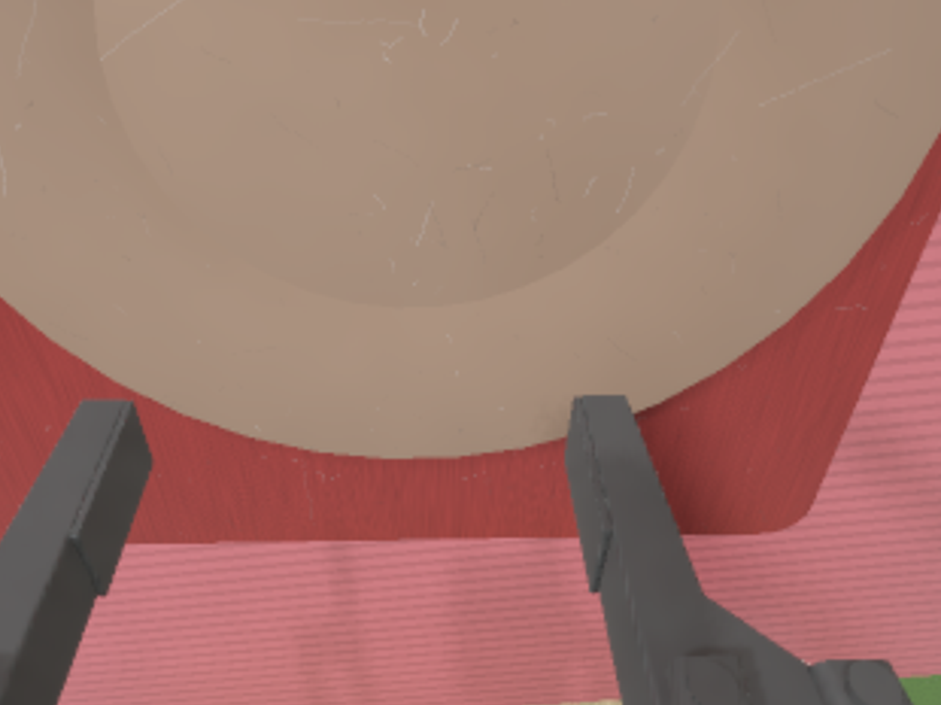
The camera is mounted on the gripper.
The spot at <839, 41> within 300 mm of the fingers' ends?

Yes

